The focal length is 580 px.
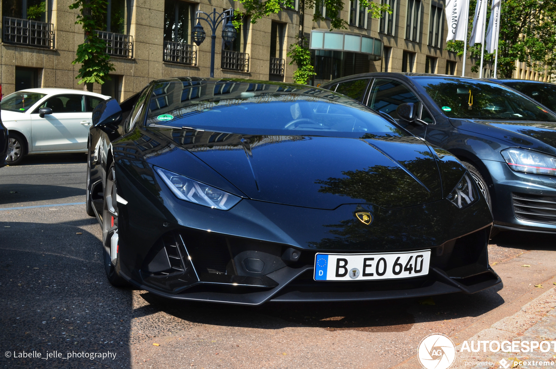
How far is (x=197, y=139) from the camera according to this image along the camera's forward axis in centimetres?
328

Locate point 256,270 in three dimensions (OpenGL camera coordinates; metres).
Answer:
(-0.10, -0.40, -2.66)

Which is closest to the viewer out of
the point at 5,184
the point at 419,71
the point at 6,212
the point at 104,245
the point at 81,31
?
the point at 104,245

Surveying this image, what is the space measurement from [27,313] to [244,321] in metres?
1.10

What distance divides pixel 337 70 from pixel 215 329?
2913cm

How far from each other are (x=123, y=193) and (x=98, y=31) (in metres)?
19.1

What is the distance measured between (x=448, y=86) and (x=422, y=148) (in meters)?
2.46

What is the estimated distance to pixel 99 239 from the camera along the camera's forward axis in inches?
182

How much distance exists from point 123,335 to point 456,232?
5.65ft

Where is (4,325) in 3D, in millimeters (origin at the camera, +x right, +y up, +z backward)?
(-1300, -670, -2737)

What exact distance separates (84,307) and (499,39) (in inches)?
1162

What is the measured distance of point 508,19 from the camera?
27.6 meters

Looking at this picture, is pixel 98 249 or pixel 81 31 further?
pixel 81 31

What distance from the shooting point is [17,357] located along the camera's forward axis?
7.85ft

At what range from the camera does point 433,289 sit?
9.45 ft

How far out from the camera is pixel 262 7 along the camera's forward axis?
21364mm

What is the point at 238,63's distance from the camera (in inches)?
1006

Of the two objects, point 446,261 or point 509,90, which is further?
point 509,90

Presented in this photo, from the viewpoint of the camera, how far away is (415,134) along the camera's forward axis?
5.59 meters

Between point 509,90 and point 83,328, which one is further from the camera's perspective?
point 509,90

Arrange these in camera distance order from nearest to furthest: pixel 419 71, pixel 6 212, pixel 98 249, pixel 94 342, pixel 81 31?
pixel 94 342 < pixel 98 249 < pixel 6 212 < pixel 81 31 < pixel 419 71

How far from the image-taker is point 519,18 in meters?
27.5

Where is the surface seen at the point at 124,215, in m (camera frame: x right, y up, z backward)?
(-0.78, -0.16, -2.92)
